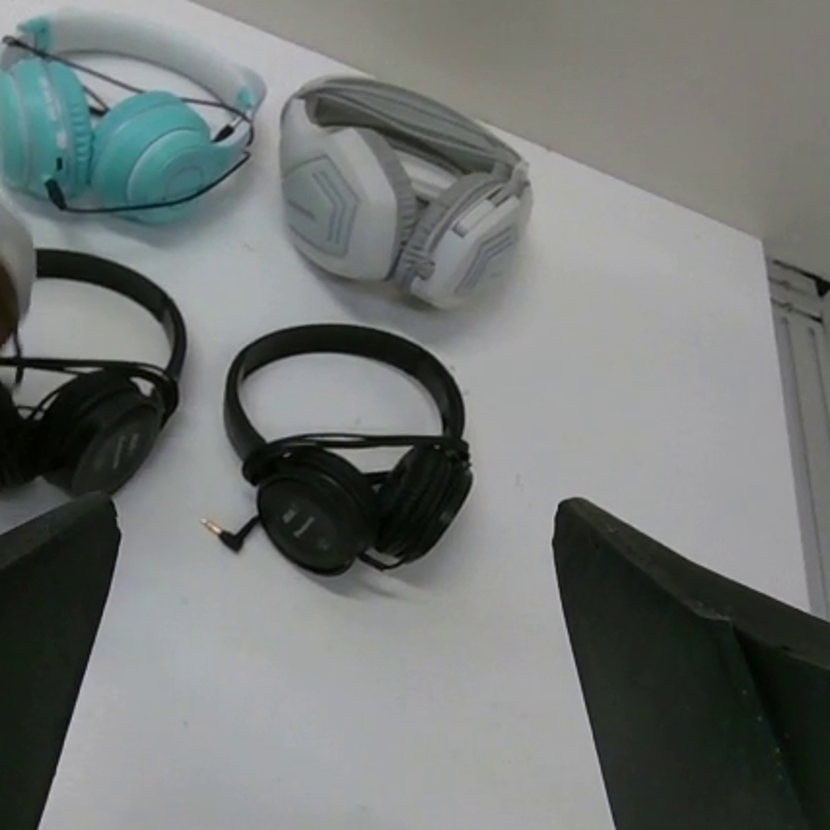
the headphones at (x=152, y=158) left/right of gripper = left
the headband at (x=311, y=339) left/right of gripper = left
gripper approach distance the headphones at (x=152, y=158) (metres) = 0.340
